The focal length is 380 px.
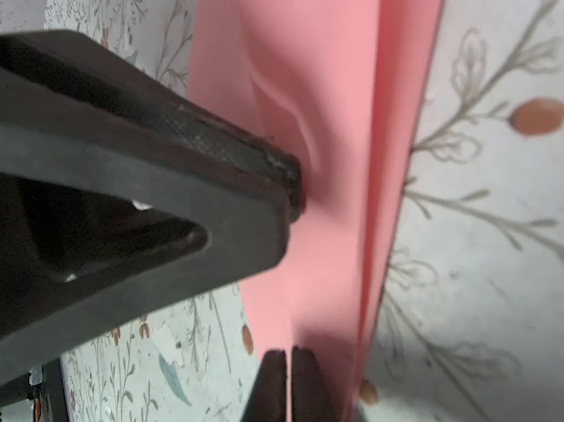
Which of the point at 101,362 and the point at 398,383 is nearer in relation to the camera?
the point at 398,383

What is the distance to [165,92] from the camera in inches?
3.60

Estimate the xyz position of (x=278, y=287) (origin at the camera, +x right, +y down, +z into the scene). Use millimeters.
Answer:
(-1, 19, 108)

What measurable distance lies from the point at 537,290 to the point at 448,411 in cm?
2.8

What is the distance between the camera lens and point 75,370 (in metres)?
0.306

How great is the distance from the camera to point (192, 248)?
0.258ft

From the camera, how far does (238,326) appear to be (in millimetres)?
130

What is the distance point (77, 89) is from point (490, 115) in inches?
3.54

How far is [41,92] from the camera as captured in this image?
2.82 inches

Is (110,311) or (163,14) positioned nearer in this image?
(110,311)

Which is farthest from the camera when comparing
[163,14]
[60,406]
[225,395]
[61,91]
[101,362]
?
[60,406]

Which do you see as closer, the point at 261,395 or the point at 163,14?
the point at 261,395

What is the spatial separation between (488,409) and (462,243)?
27 millimetres

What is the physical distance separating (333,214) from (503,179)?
0.120ft

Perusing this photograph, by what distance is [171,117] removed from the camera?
8.6 cm

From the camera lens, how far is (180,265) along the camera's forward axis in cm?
7.8

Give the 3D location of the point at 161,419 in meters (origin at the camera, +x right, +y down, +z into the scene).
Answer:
(-0.053, 0.085, 0.182)

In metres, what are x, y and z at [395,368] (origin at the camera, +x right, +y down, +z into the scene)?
(0.024, 0.030, 0.083)

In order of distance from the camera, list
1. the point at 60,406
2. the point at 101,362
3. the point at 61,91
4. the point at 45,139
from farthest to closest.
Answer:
the point at 60,406 > the point at 101,362 > the point at 61,91 > the point at 45,139

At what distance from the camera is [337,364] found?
0.093m

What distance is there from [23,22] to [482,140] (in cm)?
56.8

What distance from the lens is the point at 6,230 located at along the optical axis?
84 millimetres

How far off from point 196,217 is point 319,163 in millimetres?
33
